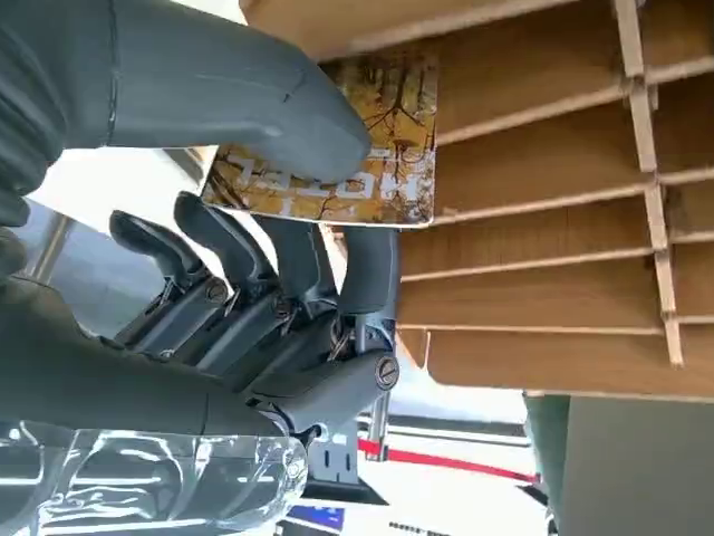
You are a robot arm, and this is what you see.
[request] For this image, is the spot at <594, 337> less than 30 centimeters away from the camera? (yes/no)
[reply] yes
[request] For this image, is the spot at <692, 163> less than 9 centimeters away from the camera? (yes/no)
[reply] no
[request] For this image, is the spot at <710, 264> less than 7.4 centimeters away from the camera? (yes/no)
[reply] no
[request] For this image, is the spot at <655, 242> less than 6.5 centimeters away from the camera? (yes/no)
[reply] no
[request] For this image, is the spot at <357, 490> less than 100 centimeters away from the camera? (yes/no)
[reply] no
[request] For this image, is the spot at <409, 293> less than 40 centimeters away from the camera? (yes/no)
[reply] yes
